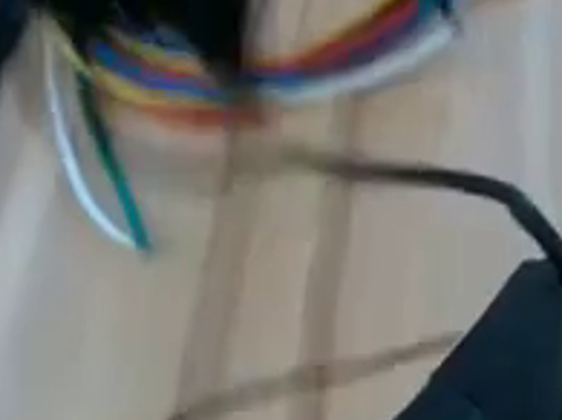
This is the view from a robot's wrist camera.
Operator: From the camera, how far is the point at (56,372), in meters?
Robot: 0.365
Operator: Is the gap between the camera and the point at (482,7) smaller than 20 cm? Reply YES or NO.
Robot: NO
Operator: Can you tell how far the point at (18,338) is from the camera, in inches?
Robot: 15.1
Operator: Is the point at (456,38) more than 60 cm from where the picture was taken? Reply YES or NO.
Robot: NO
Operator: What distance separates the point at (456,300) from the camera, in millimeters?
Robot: 294
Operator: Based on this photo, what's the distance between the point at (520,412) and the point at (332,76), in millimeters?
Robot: 306
